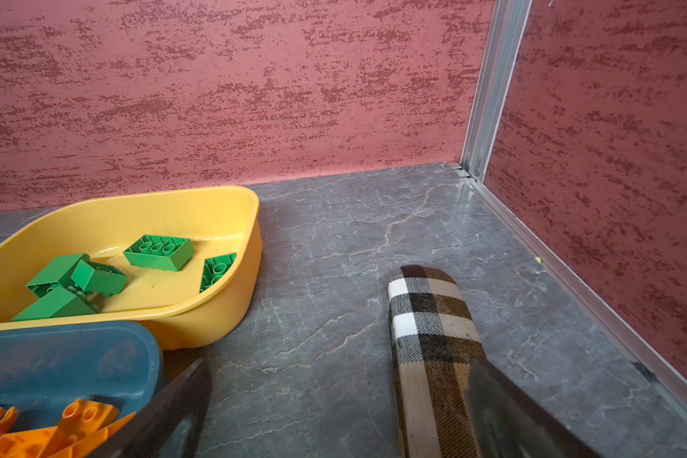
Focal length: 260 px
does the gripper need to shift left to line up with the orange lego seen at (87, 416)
Yes.
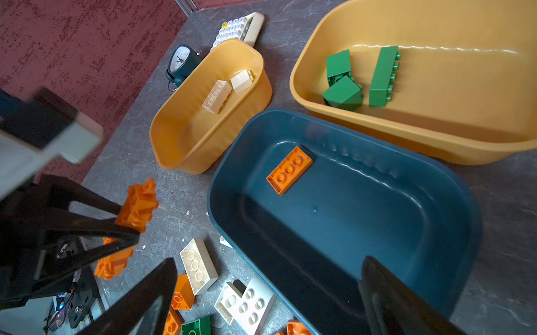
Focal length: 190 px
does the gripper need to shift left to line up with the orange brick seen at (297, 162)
No.
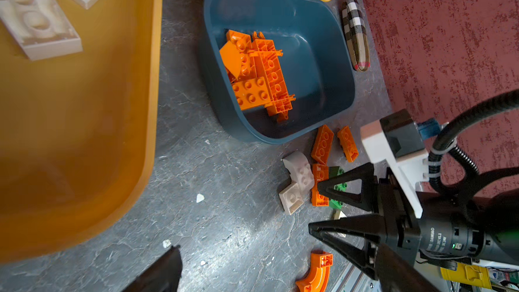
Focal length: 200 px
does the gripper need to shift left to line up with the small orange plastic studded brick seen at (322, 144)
No.
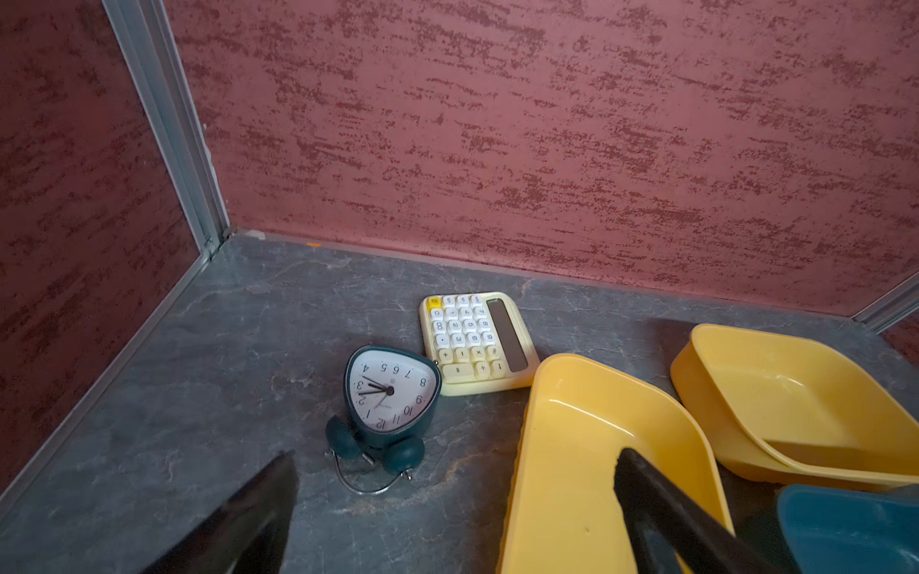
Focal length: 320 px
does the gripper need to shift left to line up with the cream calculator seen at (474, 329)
No.
